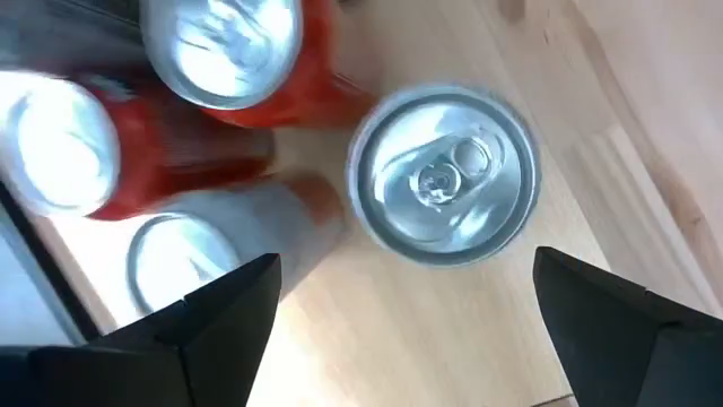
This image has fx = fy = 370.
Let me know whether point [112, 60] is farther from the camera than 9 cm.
Yes.
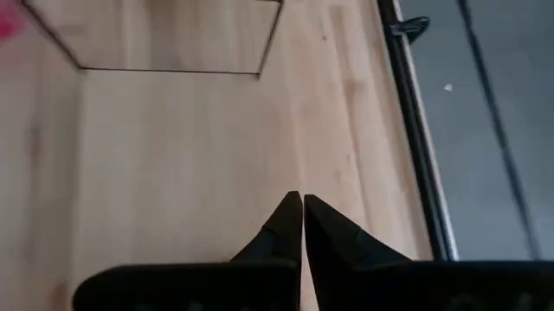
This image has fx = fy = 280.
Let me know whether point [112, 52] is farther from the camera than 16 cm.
Yes.
